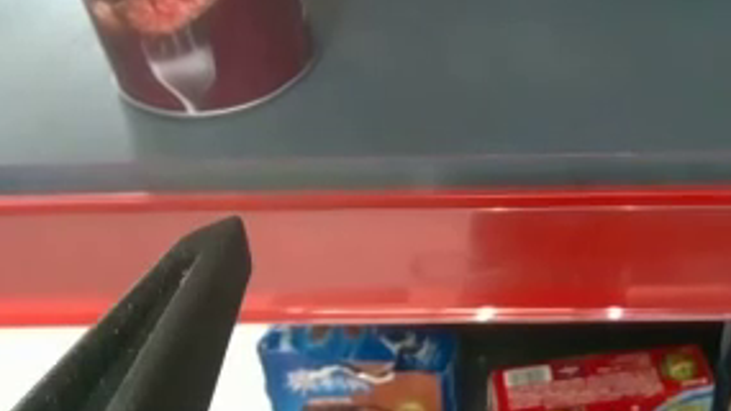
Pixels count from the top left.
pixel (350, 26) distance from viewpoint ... 11.4 in.
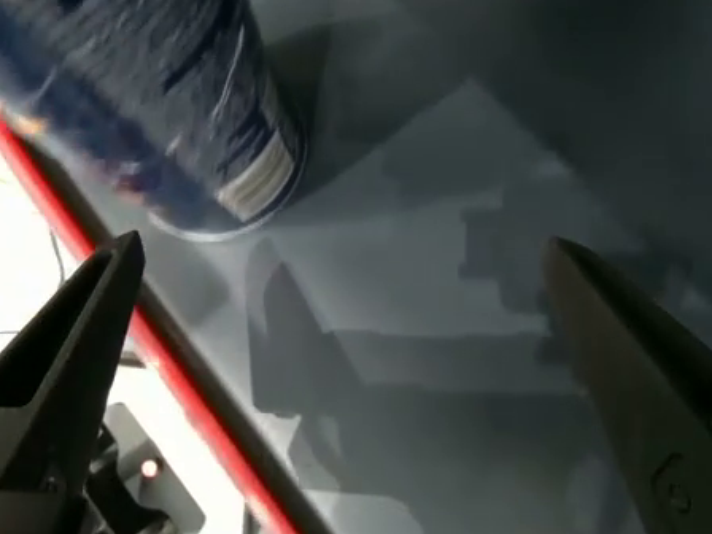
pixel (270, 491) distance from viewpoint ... 7.2 in.
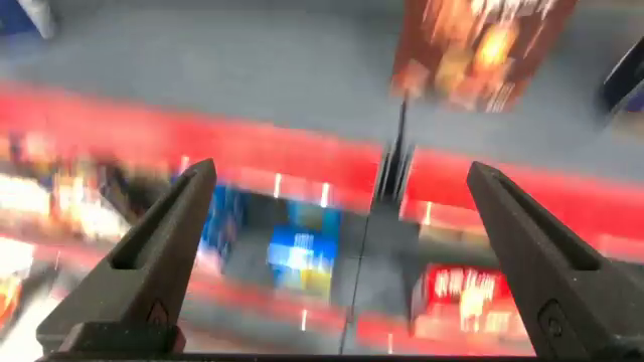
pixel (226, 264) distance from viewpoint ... 24.1 in.
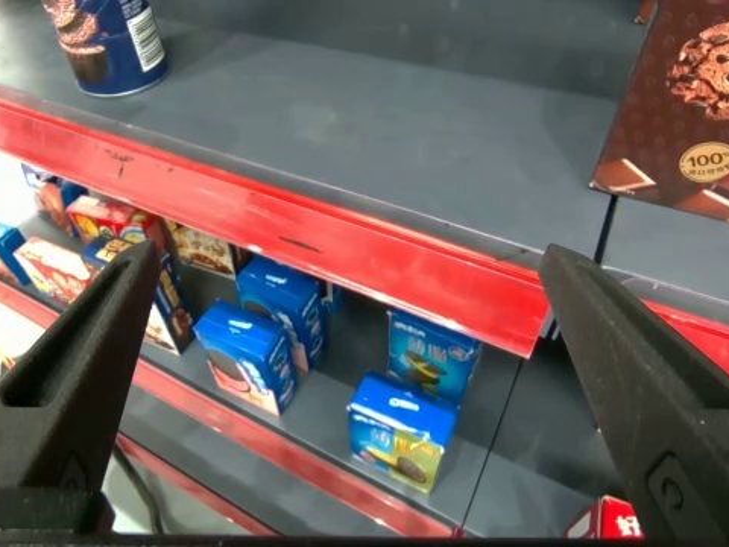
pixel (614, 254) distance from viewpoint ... 8.9 in.
